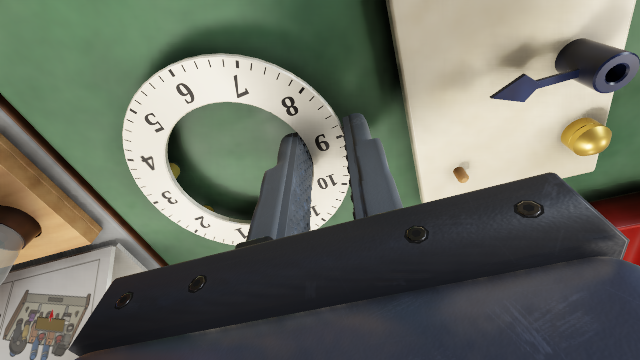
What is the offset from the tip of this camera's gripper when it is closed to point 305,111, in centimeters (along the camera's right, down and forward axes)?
(-1.0, -1.1, -1.7)

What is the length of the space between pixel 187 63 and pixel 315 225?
107mm

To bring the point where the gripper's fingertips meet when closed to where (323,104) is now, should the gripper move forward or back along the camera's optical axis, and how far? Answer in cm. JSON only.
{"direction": "back", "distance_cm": 1.9}

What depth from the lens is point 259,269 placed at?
2.65 inches

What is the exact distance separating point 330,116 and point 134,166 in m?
0.104

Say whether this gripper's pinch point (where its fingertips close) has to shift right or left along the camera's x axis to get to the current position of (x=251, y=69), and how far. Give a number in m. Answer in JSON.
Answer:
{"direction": "left", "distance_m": 0.032}

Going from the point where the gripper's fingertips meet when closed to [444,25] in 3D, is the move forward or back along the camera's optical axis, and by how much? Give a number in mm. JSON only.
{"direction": "back", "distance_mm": 32}

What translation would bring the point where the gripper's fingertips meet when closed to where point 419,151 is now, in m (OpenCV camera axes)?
(0.049, 0.005, 0.003)

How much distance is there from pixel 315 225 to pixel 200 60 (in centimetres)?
10.5

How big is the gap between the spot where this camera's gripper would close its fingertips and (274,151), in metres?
0.033

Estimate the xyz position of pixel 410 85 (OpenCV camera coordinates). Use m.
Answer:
(0.041, -0.043, 0.138)

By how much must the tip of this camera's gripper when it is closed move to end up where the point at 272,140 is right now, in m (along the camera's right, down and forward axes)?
(-0.030, -0.002, 0.012)

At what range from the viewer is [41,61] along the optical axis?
0.468ft

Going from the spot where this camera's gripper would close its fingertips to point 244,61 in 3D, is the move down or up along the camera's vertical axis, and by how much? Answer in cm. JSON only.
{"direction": "up", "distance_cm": 2.9}

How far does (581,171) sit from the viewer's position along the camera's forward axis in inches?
6.49

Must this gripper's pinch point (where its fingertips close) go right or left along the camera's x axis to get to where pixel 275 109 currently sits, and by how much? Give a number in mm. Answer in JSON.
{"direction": "left", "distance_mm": 24}

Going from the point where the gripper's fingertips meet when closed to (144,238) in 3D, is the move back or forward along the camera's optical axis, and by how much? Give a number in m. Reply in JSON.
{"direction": "forward", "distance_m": 0.059}

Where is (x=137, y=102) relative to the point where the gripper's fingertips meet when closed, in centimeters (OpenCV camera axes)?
(-8.5, -1.5, -1.9)

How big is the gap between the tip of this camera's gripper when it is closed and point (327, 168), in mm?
14

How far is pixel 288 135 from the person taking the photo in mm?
149
